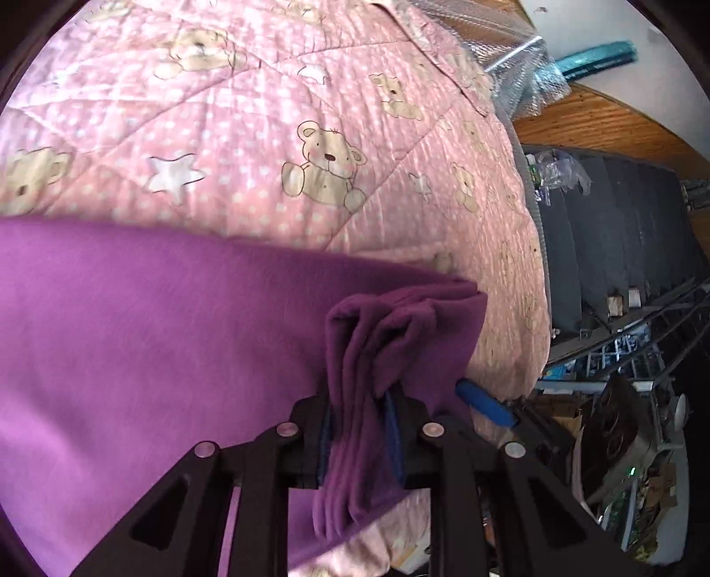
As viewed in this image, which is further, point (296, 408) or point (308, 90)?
point (308, 90)

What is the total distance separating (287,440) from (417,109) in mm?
292

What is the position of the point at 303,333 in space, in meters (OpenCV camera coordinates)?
(-0.024, 0.013, 0.122)

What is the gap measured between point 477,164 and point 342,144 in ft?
0.750

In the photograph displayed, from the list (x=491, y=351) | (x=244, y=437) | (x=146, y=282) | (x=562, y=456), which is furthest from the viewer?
(x=491, y=351)

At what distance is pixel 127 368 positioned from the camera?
7.6 centimetres

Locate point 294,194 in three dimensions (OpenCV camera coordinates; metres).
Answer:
(-0.033, -0.059, 0.135)

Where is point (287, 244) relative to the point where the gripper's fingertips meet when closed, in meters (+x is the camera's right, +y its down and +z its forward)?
(-0.035, -0.065, 0.001)

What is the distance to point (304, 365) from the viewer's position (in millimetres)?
121

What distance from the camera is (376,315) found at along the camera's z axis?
0.383ft

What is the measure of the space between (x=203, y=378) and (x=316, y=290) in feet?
0.213

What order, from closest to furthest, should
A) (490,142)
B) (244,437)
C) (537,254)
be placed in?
(244,437), (490,142), (537,254)

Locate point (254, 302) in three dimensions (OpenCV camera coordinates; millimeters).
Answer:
(-43, -1, 110)

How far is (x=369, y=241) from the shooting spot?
168mm

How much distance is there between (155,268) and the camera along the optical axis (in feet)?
0.273

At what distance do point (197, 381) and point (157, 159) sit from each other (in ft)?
0.338

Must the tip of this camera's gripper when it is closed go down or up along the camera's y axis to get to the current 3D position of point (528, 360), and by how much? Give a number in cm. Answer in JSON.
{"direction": "down", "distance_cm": 5.8}

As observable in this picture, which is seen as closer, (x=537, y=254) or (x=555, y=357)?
(x=537, y=254)

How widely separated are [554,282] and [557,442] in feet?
4.945

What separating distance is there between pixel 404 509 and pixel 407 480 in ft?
0.574

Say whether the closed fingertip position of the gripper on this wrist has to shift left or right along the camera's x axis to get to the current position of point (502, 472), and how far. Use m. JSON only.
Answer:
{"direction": "right", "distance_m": 0.040}

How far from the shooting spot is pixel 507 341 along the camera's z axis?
1.038 feet

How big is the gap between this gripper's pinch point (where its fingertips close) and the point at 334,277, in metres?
0.050

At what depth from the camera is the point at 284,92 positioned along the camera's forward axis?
130 mm

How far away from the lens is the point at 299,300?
123 millimetres

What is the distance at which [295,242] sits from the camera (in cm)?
13.5

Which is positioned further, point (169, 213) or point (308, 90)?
point (308, 90)
